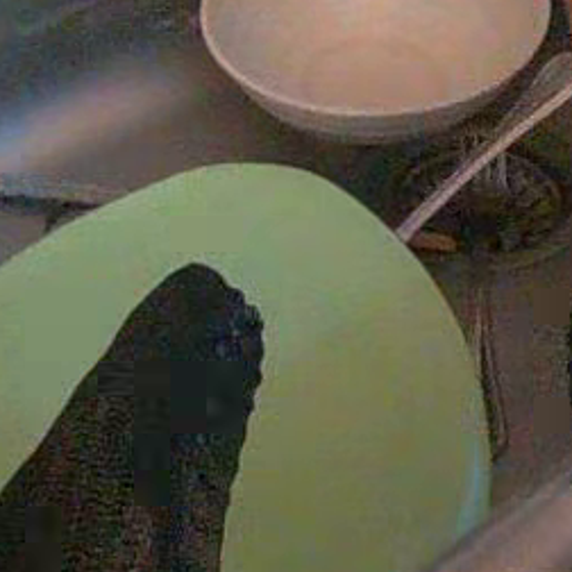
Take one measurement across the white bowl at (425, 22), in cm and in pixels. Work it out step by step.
Real span ≈ 15.5 cm
Edges: (203, 22), (548, 22)
Apparent span = 548 − 203 = 345 px
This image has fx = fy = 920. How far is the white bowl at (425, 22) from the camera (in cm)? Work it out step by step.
Depth = focal length × real span / apparent span = 920 × 15.5 / 345 = 41.3 cm
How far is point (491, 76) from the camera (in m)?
0.407
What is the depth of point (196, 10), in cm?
47.1
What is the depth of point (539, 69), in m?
0.427
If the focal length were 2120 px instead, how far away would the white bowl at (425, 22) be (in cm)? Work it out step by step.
Depth = focal length × real span / apparent span = 2120 × 15.5 / 345 = 95.2 cm
